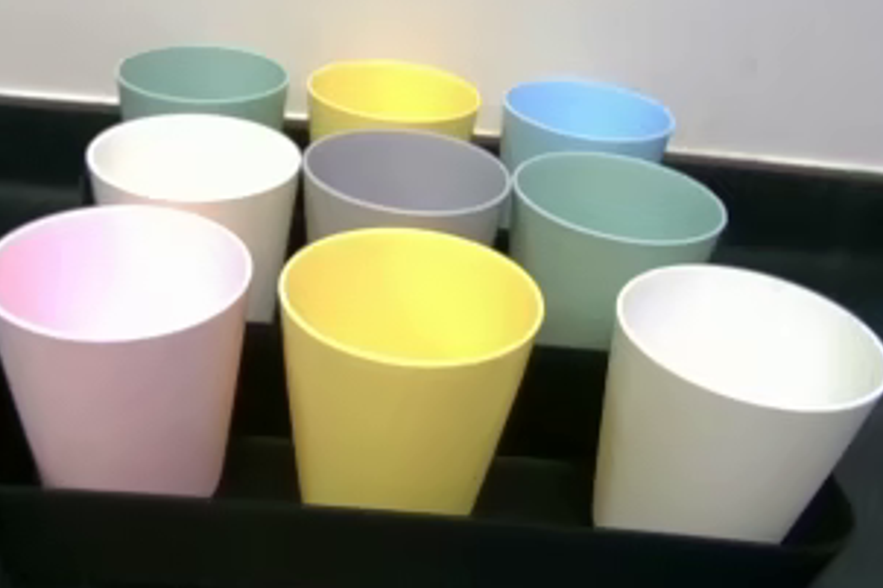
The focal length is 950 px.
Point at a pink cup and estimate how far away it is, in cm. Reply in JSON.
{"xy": [112, 282], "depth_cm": 29.6}
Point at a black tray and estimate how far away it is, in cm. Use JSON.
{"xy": [516, 557], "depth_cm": 26.4}
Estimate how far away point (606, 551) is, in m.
0.259
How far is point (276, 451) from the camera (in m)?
0.337
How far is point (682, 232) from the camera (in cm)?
35.2
